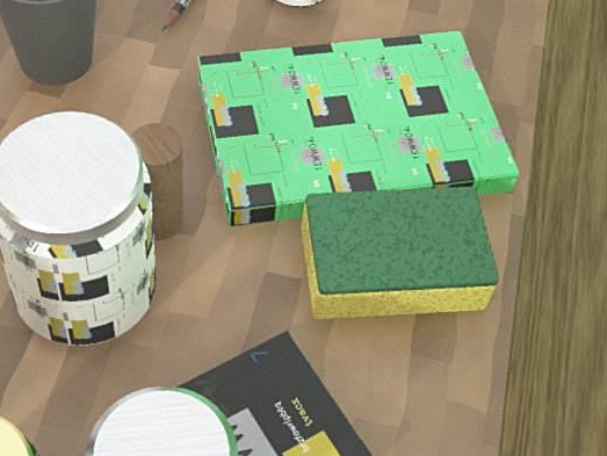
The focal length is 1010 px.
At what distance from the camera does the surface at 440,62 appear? 28.4 in
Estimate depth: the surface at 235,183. 25.4 in
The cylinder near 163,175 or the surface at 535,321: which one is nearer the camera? the cylinder near 163,175
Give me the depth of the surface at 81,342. 22.9 in
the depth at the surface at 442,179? 26.1 in
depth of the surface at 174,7 29.3 in
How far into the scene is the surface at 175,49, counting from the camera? 28.8 in
